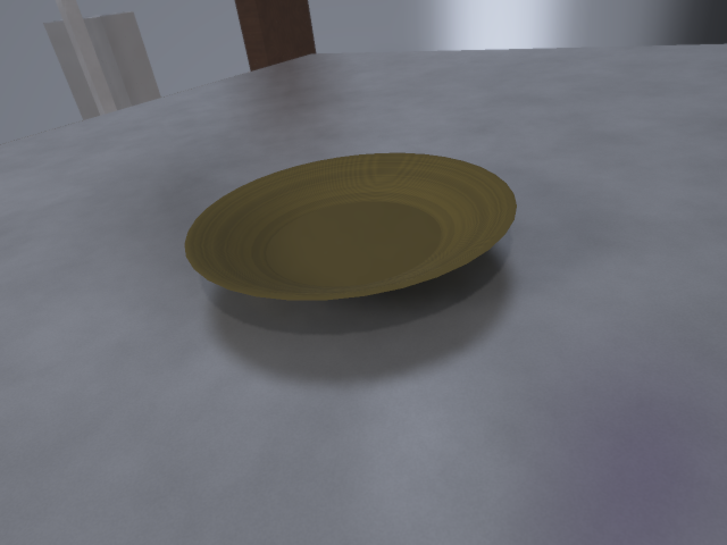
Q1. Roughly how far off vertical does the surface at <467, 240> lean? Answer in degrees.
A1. 60

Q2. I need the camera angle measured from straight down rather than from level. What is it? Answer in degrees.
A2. 59

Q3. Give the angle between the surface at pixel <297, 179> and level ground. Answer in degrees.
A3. 30

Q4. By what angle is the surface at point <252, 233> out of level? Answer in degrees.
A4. 26

